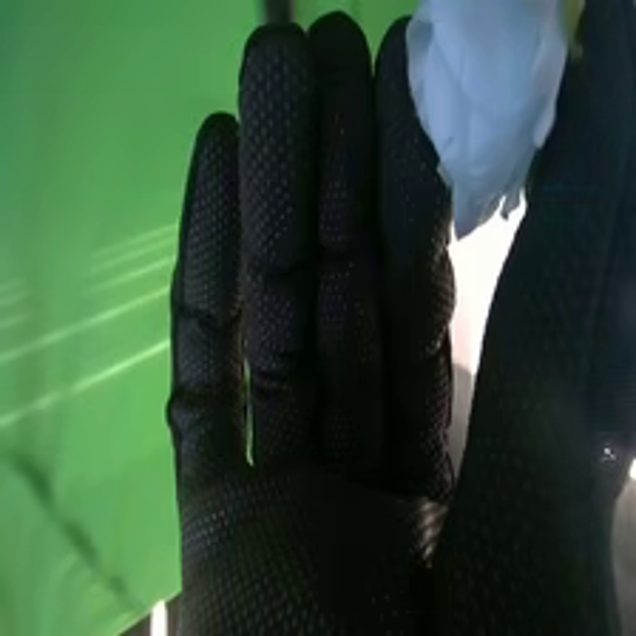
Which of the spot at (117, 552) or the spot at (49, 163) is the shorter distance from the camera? Between the spot at (49, 163) and the spot at (117, 552), the nearer to the camera turns out to be the spot at (49, 163).
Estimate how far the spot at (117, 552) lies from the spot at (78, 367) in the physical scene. Measured point to point, the spot at (78, 367) and the spot at (117, 552) are 16.3 inches apart.
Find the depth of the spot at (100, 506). The z-distance from the camera to the spot at (100, 506) is 43.6 inches.
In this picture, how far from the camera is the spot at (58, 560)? The z-distance from the camera to the spot at (58, 560) is 41.6 inches.
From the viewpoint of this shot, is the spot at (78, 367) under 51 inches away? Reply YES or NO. YES
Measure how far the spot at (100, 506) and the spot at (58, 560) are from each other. In the real scene, the spot at (100, 506) and the spot at (58, 560) are separated by 5.6 inches, point to point.
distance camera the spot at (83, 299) In camera coordinates, the spot at (83, 299) has a depth of 39.7 inches.
